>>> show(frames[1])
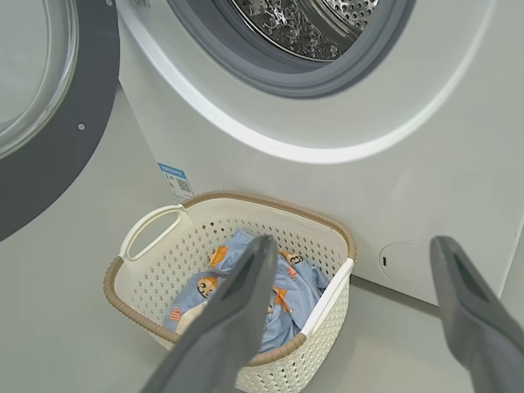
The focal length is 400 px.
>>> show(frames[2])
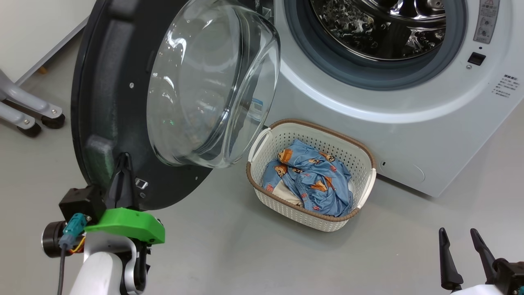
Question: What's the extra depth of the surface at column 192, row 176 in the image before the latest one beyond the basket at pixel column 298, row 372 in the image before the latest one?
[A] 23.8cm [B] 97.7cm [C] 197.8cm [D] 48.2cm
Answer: [A] 23.8cm

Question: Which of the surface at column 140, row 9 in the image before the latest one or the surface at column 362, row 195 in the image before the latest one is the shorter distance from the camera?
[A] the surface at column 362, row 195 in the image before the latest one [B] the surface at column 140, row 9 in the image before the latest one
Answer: [A] the surface at column 362, row 195 in the image before the latest one

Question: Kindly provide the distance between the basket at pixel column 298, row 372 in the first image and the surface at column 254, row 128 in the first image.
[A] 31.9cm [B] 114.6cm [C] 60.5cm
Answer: [A] 31.9cm

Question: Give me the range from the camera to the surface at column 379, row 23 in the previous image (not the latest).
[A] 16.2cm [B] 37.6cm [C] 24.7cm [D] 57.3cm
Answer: [B] 37.6cm

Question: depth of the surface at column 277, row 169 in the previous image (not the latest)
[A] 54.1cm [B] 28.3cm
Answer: [A] 54.1cm

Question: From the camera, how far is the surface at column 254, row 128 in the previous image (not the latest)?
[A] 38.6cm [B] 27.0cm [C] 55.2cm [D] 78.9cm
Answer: [C] 55.2cm

